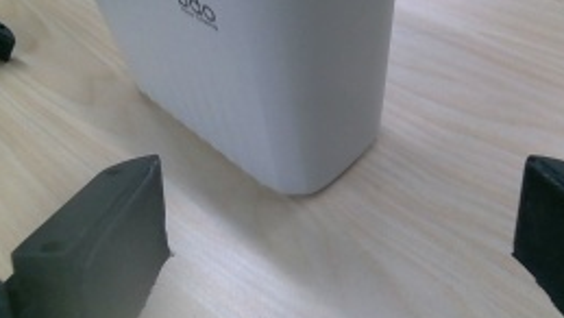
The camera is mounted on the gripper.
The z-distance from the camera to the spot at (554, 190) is 8.2 cm.
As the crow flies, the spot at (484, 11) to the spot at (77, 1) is 29.1 cm.
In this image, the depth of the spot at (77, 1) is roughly 35.8 cm.
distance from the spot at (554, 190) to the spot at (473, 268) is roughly 11.7 cm
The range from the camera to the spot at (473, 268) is 18.8 cm.
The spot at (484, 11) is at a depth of 29.9 cm.
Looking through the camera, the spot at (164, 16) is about 17.9 cm away.
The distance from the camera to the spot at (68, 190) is 23.6 cm.
